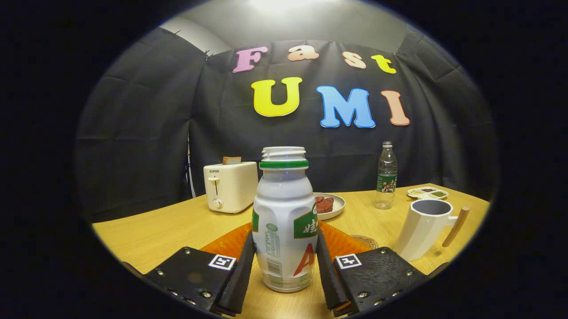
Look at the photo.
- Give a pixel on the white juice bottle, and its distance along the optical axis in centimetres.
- (x=284, y=212), 9 cm
